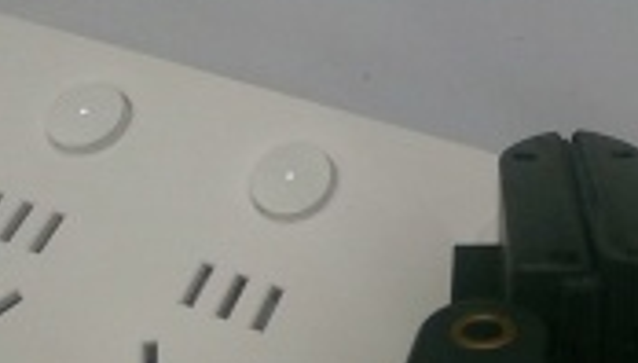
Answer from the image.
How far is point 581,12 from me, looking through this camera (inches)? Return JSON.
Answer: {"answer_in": 7.4}
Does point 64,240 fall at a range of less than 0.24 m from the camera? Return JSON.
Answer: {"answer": true}
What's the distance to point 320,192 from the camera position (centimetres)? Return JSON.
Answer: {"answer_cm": 13.9}
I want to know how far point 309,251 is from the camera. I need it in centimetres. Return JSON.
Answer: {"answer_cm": 13.6}
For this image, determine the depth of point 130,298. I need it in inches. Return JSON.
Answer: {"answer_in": 5.4}
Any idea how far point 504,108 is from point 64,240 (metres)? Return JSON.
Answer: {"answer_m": 0.094}
